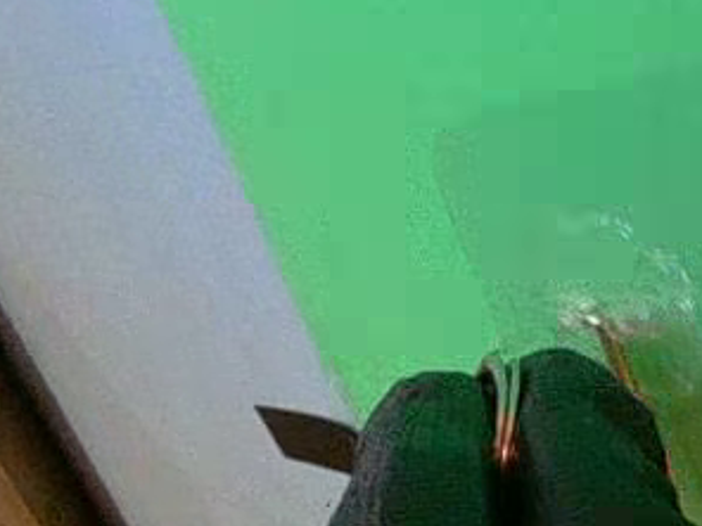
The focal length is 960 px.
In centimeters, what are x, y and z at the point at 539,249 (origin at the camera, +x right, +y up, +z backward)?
(2.2, 0.1, -11.0)

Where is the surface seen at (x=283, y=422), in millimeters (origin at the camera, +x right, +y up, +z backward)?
(-18, -42, -252)

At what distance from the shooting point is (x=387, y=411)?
0.087 metres

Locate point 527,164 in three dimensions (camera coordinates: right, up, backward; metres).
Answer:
(0.019, 0.011, -0.104)

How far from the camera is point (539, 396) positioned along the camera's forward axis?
0.296ft

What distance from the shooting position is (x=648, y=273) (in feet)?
0.319

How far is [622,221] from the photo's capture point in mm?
97

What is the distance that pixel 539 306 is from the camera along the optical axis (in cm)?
11.6

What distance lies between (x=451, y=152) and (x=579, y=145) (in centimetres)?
2.1

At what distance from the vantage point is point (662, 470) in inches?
3.32

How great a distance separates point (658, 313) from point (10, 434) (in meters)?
0.575

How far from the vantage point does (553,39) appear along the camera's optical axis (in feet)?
0.302

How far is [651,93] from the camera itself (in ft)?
0.282

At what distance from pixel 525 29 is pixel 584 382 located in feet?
0.115

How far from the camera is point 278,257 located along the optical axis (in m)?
0.187
